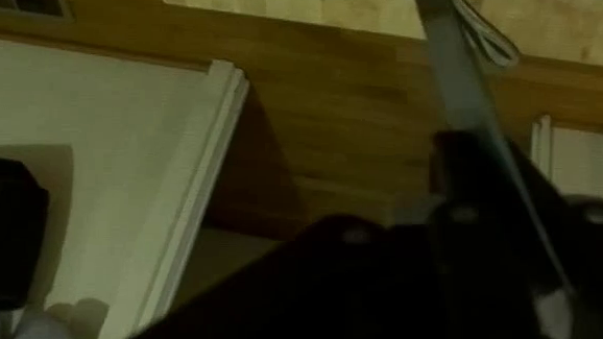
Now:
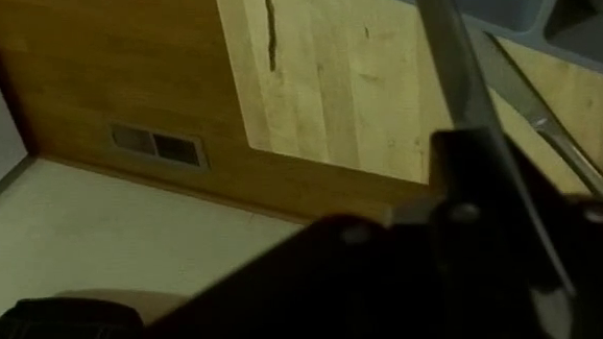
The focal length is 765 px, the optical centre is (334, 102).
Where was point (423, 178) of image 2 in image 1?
[322, 21]
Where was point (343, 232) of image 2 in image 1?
on the gripper
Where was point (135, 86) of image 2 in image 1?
out of view
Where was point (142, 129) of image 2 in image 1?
out of view
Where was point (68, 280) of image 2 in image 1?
out of view
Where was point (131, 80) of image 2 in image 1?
out of view
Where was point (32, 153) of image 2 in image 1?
out of view
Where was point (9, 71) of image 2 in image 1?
out of view
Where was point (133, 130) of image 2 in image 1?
out of view
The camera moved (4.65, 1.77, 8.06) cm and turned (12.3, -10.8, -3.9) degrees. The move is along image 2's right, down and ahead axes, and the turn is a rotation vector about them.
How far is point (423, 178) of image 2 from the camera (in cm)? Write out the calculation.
Same point in image 1: (322, 21)
Lens distortion: small
With the camera's turn undone = (322, 21) rotated by (-12.3, 10.8, 3.9) degrees = (468, 191)
Shift in x = 468 − 423 = 45 px
Pixels from centre = 468 − 334 = 134 px
Depth = (focal length × move right − pixels from centre × move ahead) / shift = (765 × 4.65 − 134 × 8.06) / 45 = (3557.25 − 1080.04) / 45 = 2477.21 / 45 = 55.0 cm
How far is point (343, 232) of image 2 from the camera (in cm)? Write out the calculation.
Same point in image 1: it moves with the camera, so can't triangulate
Estimated depth ≈ 11.9 cm
